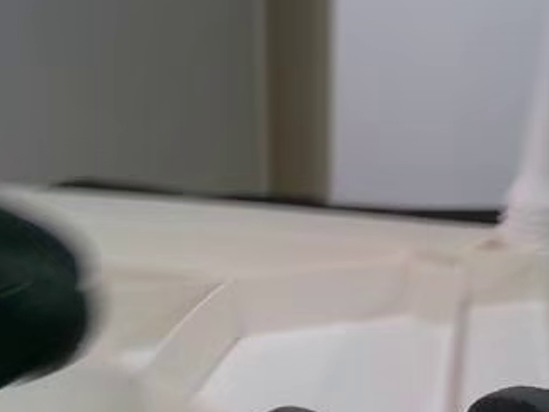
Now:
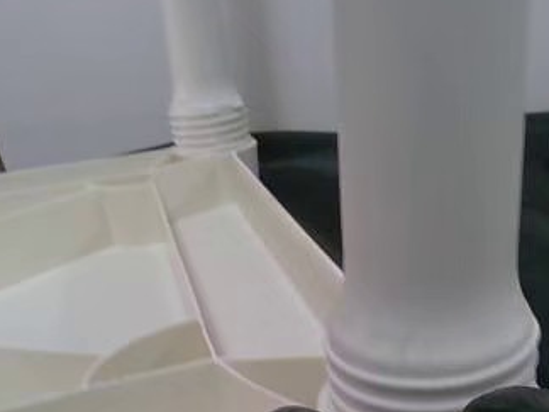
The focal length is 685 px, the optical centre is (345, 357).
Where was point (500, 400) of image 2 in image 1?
on the gripper
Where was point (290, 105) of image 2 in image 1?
out of view
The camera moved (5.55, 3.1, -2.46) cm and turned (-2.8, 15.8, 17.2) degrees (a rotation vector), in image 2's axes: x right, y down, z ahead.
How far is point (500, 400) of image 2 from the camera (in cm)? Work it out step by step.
Same point in image 1: it moves with the camera, so can't triangulate
Depth by eye ≈ 9.5 cm
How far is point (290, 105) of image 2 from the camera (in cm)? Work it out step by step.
Same point in image 1: out of view, so can't triangulate
Depth by eye ≈ 50.7 cm
